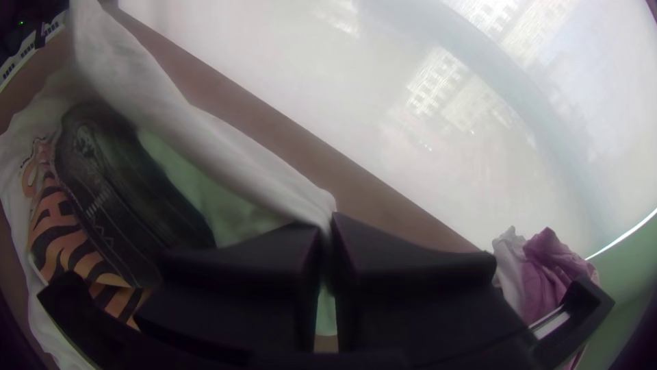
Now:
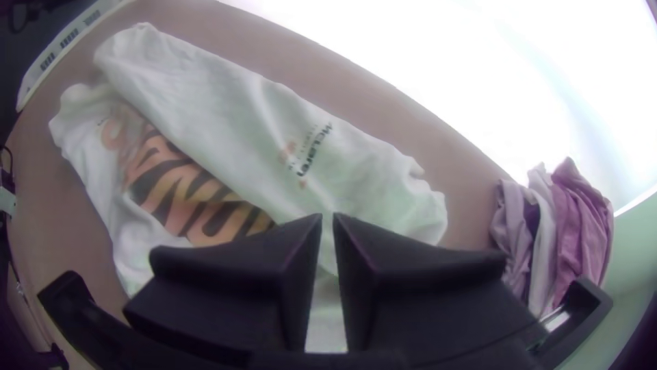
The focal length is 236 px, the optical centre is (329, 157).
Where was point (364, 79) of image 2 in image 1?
[277, 127]
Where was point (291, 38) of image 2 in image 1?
[202, 71]
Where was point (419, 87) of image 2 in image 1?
[354, 133]
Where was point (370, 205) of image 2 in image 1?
hidden
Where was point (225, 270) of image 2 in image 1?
on the gripper
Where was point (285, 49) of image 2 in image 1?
[189, 87]
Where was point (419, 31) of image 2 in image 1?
[360, 59]
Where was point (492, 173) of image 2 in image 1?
[445, 241]
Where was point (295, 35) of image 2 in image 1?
[208, 67]
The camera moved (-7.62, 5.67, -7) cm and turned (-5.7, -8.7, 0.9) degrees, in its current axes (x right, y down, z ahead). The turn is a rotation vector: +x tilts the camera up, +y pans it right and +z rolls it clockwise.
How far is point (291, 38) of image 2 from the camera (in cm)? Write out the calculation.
In image 1: (202, 71)
Lens distortion: too large to triangulate
Estimated depth ≈ 36.9 cm
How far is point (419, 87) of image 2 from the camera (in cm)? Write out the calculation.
In image 1: (354, 133)
Lens distortion: too large to triangulate
Estimated depth ≈ 37.4 cm
